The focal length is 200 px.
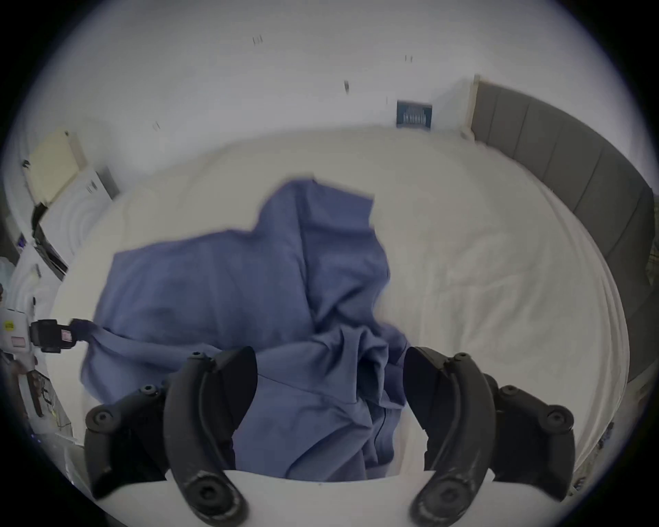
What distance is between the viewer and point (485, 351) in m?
0.154

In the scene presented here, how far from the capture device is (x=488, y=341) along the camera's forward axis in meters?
0.160

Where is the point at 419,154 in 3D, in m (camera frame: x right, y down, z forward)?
(0.242, -0.296, 0.436)

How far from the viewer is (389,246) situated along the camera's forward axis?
0.251 meters

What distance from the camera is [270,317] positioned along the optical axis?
7.85 inches

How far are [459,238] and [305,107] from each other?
0.819 metres

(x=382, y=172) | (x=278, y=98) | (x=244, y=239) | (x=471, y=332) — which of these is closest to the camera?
(x=471, y=332)

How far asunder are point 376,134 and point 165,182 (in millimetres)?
822

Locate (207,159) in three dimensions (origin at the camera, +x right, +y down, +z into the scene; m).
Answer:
(-0.485, -0.415, 0.606)

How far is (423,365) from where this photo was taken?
85mm

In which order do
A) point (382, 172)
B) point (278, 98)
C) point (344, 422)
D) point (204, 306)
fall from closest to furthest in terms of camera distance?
1. point (344, 422)
2. point (204, 306)
3. point (382, 172)
4. point (278, 98)

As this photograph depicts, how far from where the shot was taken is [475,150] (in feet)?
1.530

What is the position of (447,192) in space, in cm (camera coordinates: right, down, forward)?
(22.7, -13.7, 31.4)

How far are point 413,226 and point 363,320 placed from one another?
6.54 inches

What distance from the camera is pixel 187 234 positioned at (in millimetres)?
309

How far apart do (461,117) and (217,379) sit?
1.190 meters

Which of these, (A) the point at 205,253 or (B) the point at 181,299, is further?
(A) the point at 205,253

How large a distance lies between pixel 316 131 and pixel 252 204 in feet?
1.715

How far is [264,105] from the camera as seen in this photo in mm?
637

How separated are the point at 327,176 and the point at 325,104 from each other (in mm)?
579

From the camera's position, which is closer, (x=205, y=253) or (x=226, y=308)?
(x=226, y=308)

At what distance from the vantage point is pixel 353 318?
0.186 m

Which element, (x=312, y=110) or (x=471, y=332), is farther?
(x=312, y=110)
